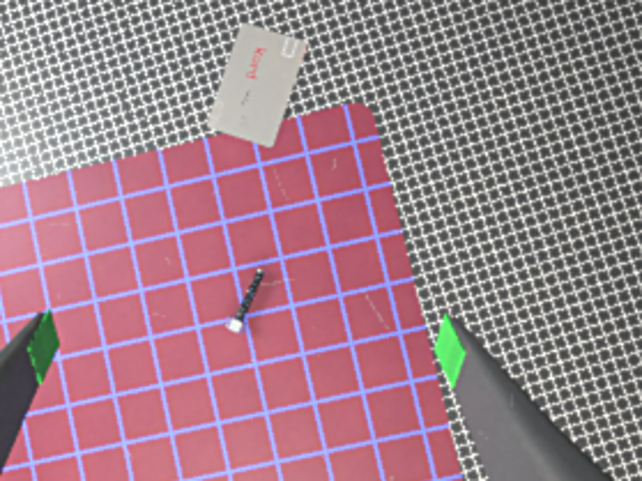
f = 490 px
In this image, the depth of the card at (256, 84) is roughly 37.7 cm.
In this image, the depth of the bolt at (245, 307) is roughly 35.5 cm.
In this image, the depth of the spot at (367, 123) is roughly 38.1 cm.
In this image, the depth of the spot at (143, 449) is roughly 35.1 cm.
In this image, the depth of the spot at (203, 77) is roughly 37.6 cm.
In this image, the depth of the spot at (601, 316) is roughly 38.4 cm.
